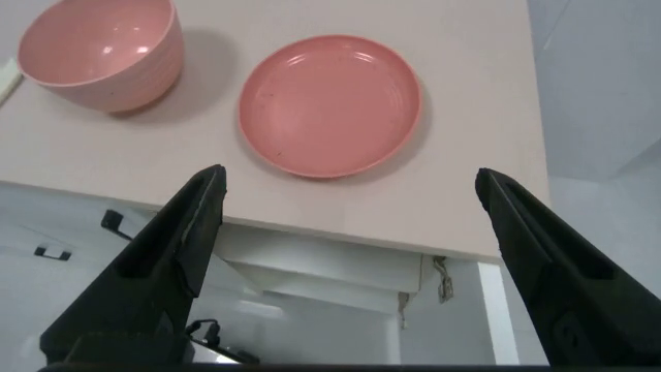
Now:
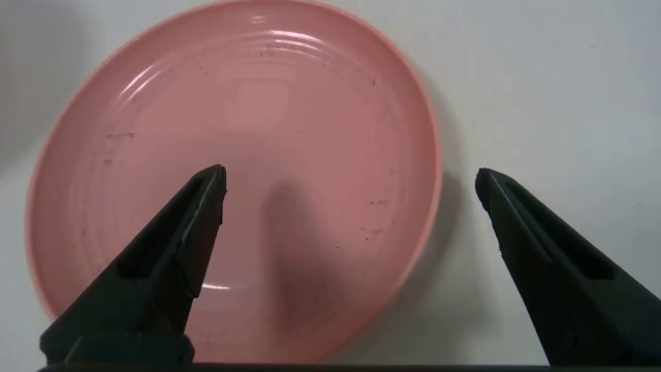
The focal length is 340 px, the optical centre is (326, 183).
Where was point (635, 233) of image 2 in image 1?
[508, 137]
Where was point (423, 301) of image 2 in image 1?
[413, 164]
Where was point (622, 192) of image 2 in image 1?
[504, 121]
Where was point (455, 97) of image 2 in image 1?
[428, 81]
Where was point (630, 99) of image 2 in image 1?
[511, 83]
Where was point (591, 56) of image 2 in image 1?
[495, 64]
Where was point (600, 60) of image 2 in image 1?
[499, 66]
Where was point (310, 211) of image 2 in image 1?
[357, 128]
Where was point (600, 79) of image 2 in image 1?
[498, 74]
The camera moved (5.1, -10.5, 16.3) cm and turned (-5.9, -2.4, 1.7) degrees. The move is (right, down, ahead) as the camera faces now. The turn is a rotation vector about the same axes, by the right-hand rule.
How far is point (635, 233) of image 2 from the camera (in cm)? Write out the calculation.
In image 1: (508, 137)
Lens distortion: small
Without the rotation = (508, 137) rotated by (5.9, 2.4, -1.7) degrees = (529, 93)
Parallax in y = 93 - 233 = -140 px
Pixels from centre = 93 - 183 = -90 px
Depth = (focal length * move down - pixels from centre * move ahead) / parallax = (340 * (-10.5) - (-90) * 16.3) / (-140) = (-3570 - (-1467)) / (-140) = -2103 / (-140) = 15.0 cm
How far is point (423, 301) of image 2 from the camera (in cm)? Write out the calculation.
In image 1: (413, 164)
Lens distortion: small
Without the rotation = (413, 164) rotated by (5.9, 2.4, -1.7) degrees = (428, 125)
Parallax in y = 125 - 301 = -176 px
Pixels from centre = 125 - 183 = -58 px
Depth = (focal length * move down - pixels from centre * move ahead) / parallax = (340 * (-10.5) - (-58) * 16.3) / (-176) = (-3570 - (-945.4)) / (-176) = -2624.6 / (-176) = 14.9 cm
